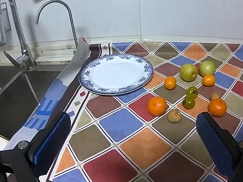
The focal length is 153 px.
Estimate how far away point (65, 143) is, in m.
0.253
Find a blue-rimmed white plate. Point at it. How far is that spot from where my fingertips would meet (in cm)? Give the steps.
Where the fingertips would meet: at (132, 109), depth ≈ 13.1 cm
Blue-rimmed white plate: at (90, 83), depth ≈ 41.1 cm
Ahead = object depth − fingertip depth = 41.1 − 13.1 = 28.0 cm
Right of the fingertips ≈ -11.9 cm
Down from the fingertips ≈ 0.3 cm
Total distance = √(ahead² + right² + down²) = √(28.0² + (-11.9)² + 0.3²) = 30.4 cm
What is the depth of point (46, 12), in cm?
54.2
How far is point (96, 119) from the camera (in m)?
0.309
